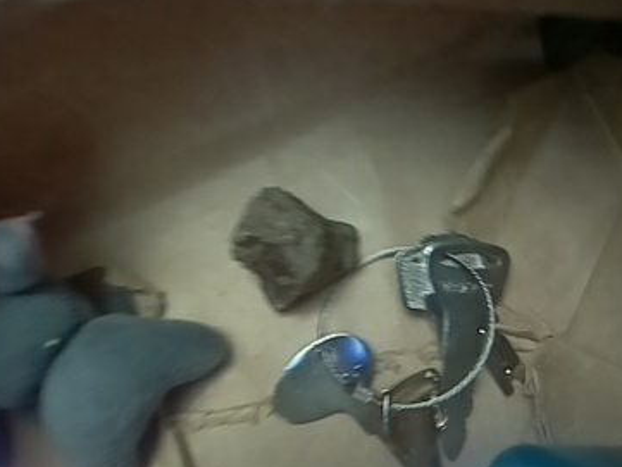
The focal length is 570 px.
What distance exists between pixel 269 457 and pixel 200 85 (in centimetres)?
11.1

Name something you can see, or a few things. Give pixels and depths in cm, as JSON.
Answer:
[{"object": "small brown rock", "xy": [292, 247], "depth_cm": 14.8}, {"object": "silver keys", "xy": [457, 338], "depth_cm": 16.4}, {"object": "grey plush toy", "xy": [92, 366], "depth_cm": 13.8}]

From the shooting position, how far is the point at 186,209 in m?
0.18

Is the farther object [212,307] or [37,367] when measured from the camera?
[212,307]

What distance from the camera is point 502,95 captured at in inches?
7.29

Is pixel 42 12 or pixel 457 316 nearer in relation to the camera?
pixel 42 12

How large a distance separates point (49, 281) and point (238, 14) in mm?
87

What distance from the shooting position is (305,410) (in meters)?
0.17

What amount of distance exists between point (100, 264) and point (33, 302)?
4.2 cm

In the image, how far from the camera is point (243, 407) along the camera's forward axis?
16.7 cm

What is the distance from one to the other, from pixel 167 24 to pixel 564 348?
0.14 m

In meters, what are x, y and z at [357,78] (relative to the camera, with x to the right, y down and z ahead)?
(0.014, -0.047, 0.183)

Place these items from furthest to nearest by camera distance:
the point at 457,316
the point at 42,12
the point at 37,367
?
the point at 457,316 → the point at 37,367 → the point at 42,12

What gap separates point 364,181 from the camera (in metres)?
0.18

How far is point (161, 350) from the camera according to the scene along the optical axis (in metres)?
0.15

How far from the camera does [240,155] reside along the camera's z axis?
18.2 centimetres

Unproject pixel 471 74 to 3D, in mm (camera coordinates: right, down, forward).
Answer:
(49, -48, 187)

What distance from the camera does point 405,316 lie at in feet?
0.57
